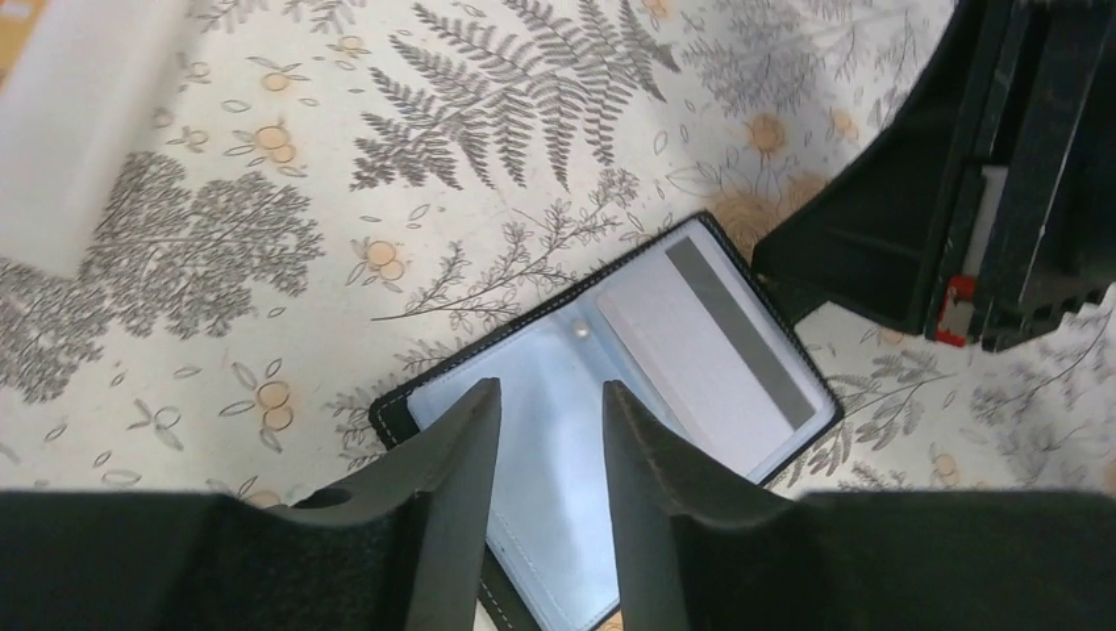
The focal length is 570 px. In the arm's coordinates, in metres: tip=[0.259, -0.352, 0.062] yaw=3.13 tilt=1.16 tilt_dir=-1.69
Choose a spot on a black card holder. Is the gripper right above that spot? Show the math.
Black card holder: at (388, 414)
Going straight down, the gripper lands at: (521, 413)
Offset right in the picture ≈ -0.044 m
Offset up in the picture ≈ -0.002 m
Picture right, in the arm's axes = (cos(yaw), sin(yaw)) = (cos(3.13), sin(3.13)) = (-1.000, 0.012)
Picture up, in the arm's axes = (-sin(yaw), cos(yaw)) = (-0.012, -1.000)
Move = offset right · picture right + offset up · picture up = -0.044 · (-1.000, 0.012) + (-0.002) · (-0.012, -1.000) = (0.044, 0.001) m
Goal = tip + move = (0.259, -0.352) + (0.044, 0.001) = (0.303, -0.351) m
Distance to move = √(0.044² + 0.001²) = 0.044 m
Lined up (within 0.02 m)? 0.044 ≥ 0.02, so no
